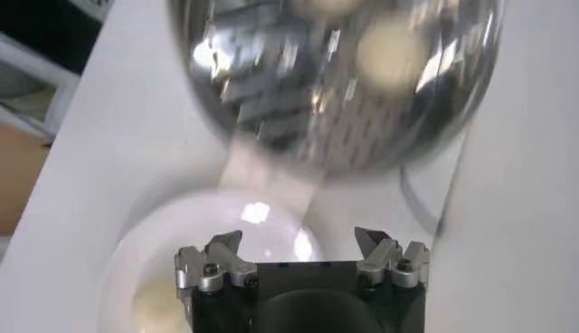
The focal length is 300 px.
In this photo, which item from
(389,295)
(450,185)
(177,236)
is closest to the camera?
(389,295)

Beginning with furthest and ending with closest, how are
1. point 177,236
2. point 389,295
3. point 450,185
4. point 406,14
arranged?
point 450,185, point 177,236, point 406,14, point 389,295

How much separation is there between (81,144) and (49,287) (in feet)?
0.637

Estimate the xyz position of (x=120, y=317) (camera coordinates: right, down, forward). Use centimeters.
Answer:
(-23.0, 19.5, 39.7)

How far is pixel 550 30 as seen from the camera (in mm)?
560

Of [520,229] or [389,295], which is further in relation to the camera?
[520,229]

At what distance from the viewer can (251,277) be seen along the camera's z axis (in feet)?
0.483

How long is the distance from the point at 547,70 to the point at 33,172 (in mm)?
1291

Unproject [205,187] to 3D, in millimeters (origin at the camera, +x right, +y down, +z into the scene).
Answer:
(-125, 23, 432)

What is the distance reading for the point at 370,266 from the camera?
152 mm

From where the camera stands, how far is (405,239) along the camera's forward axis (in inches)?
19.23

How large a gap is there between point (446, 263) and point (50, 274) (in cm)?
59.0

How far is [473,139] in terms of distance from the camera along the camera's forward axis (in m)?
0.520

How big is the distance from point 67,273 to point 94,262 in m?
0.035

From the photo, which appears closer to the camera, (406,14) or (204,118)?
(406,14)

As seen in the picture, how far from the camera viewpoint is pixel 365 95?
1.021 ft

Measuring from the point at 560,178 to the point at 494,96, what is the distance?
200 mm

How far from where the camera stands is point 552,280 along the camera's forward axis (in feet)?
1.755

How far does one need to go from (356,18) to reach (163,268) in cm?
39.6

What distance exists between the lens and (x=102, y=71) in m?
0.411

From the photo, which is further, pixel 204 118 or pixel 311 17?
pixel 204 118

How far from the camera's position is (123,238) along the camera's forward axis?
1.346 feet

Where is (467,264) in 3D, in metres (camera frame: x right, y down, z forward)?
(0.300, 0.158, 0.505)
